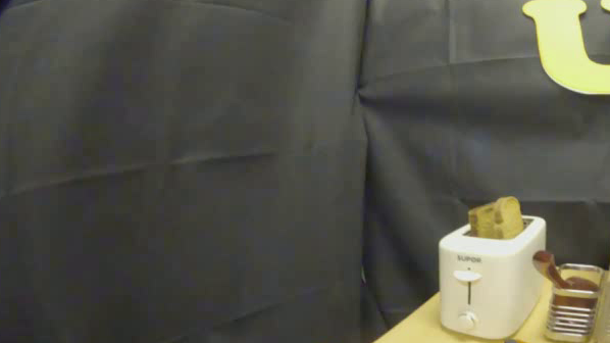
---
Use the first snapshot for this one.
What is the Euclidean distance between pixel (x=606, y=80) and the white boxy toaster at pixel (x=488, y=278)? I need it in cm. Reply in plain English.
As the crow flies, pixel (x=606, y=80) to the white boxy toaster at pixel (x=488, y=278) is 61.0 cm.
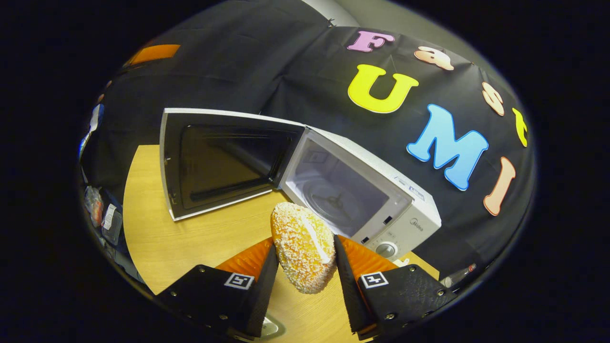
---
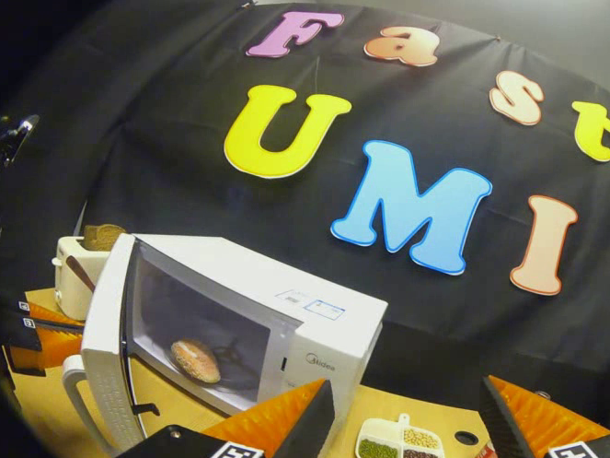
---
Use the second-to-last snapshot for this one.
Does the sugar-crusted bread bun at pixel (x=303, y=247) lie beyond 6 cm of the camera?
yes
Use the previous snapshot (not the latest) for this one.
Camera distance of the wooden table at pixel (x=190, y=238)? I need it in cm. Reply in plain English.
The camera is separated from the wooden table at pixel (x=190, y=238) by 20.6 cm.
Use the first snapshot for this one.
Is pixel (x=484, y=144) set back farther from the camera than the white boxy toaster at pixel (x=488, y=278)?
yes
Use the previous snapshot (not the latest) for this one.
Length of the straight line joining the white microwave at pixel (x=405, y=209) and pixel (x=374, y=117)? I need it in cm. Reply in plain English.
distance from the white microwave at pixel (x=405, y=209) to pixel (x=374, y=117) is roughly 56.3 cm
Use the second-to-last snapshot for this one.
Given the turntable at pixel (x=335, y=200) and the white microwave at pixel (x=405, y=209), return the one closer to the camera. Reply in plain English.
Weighing the turntable at pixel (x=335, y=200) against the white microwave at pixel (x=405, y=209) for camera distance, the nearer is the white microwave.
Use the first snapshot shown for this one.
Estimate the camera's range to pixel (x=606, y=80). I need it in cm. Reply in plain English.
The z-distance from the camera to pixel (x=606, y=80) is 47.9 cm.
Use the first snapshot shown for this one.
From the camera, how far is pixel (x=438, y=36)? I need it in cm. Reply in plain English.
Seen from the camera, pixel (x=438, y=36) lies at a depth of 78.7 cm.
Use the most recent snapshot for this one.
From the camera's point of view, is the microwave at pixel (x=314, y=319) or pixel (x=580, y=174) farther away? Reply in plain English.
Depth comparison of pixel (x=580, y=174) and the microwave at pixel (x=314, y=319): the farther is pixel (x=580, y=174).
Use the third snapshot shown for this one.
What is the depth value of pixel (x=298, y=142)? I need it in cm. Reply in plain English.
From where the picture was taken, pixel (x=298, y=142) is about 78.0 cm away.
